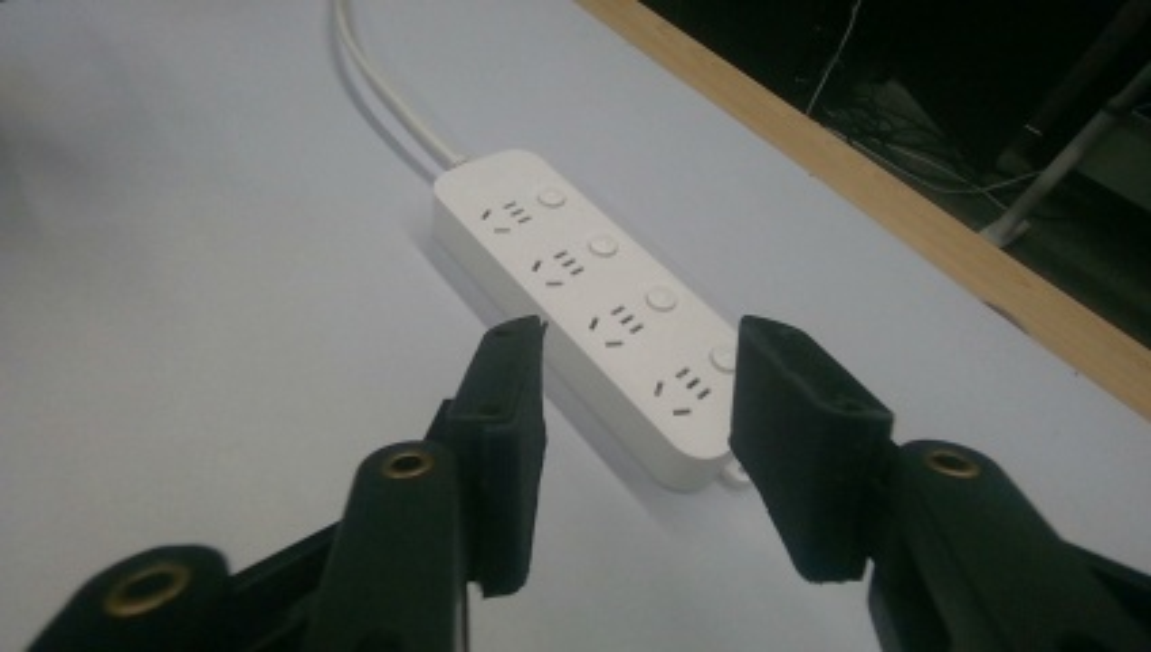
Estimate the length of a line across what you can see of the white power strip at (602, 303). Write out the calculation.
Real size ≈ 6.9 cm
Opposite edges: (550, 352), (652, 258)
Size in the image = sqrt((652 - 550)^2 + (352 - 258)^2) = 139 px
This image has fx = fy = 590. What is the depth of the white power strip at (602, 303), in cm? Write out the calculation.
Depth = focal length * real size / size in the image = 590 * 6.9 / 139 = 29.3 cm
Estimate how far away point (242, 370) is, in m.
0.257
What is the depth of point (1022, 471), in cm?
28.2
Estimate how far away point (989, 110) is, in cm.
164.3
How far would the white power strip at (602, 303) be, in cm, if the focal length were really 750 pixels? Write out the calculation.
Depth = focal length * real size / size in the image = 750 * 6.9 / 139 = 37.2 cm
